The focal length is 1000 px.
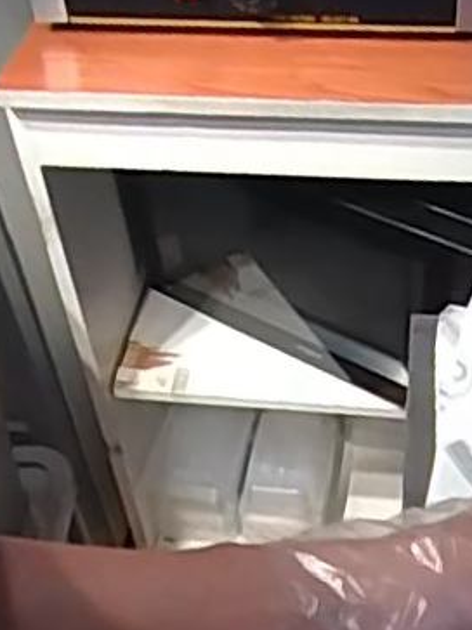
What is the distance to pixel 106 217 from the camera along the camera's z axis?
3.771 feet

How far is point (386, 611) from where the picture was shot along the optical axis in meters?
0.390

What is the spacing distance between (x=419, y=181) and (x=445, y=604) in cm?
56.6

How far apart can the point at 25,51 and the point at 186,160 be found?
18.7 cm

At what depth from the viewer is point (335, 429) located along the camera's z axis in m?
1.466

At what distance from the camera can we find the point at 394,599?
15.42 inches

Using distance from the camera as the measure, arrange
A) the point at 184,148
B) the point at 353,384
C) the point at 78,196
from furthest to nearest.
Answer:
the point at 353,384 → the point at 78,196 → the point at 184,148

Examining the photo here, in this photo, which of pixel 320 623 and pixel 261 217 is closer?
pixel 320 623

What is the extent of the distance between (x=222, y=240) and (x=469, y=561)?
847mm

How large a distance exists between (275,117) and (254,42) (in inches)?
3.42

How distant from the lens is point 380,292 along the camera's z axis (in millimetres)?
1077

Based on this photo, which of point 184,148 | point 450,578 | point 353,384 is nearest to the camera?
point 450,578

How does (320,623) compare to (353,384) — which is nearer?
(320,623)

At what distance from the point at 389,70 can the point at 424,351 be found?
0.349m

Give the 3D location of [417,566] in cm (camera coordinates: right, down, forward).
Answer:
(7.3, 10.1, 40.9)

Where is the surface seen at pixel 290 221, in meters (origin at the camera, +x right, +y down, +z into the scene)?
(0.059, -0.101, 1.073)

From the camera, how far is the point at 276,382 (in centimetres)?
122.6

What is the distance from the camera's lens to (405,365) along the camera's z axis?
43.73 inches

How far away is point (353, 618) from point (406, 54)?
62.1 centimetres

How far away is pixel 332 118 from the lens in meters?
0.859

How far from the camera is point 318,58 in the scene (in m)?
0.891

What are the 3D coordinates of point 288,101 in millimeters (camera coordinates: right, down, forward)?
(45, -183, 848)

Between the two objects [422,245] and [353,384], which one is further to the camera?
[353,384]
